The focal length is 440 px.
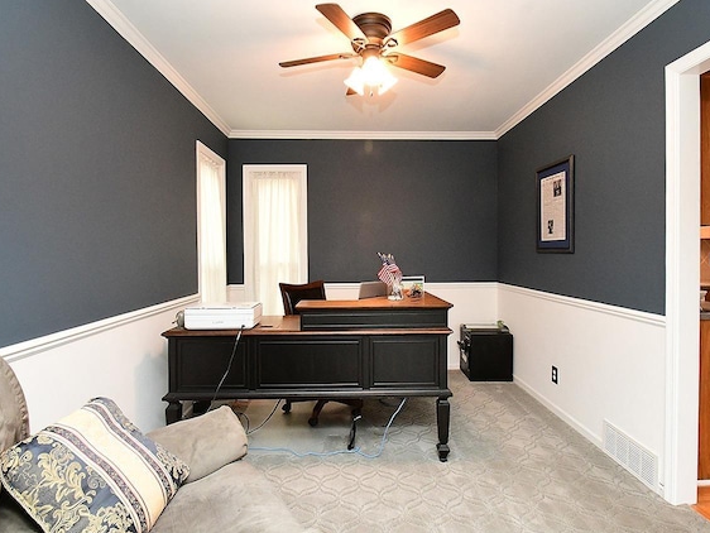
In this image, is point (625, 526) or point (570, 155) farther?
point (570, 155)

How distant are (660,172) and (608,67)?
0.93 metres

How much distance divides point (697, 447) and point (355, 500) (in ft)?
6.10

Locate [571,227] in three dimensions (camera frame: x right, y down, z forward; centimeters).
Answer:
(165, -29, 329)

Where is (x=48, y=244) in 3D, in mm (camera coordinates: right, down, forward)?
(-1336, -96, 1980)

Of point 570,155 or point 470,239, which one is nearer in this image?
point 570,155

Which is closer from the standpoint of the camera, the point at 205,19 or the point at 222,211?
the point at 205,19

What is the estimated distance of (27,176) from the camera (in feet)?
6.08

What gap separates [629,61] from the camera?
2.59 metres

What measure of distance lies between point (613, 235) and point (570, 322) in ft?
2.71

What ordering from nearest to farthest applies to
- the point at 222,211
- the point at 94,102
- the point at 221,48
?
the point at 94,102 < the point at 221,48 < the point at 222,211

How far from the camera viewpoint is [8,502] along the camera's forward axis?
1154 mm

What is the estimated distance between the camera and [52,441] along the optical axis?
1199mm

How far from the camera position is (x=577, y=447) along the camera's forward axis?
2880mm

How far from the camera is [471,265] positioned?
5.07 metres

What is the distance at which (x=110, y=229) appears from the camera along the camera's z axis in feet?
8.18

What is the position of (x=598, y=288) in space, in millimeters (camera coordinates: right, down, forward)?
(1663, 152, 2932)

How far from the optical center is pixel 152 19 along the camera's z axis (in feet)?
8.56

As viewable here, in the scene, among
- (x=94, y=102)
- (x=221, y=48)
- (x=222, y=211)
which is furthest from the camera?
(x=222, y=211)

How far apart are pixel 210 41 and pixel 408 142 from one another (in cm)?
264

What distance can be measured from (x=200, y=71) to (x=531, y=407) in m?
3.77

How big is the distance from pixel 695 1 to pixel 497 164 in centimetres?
295

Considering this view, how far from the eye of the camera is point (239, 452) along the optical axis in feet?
5.74
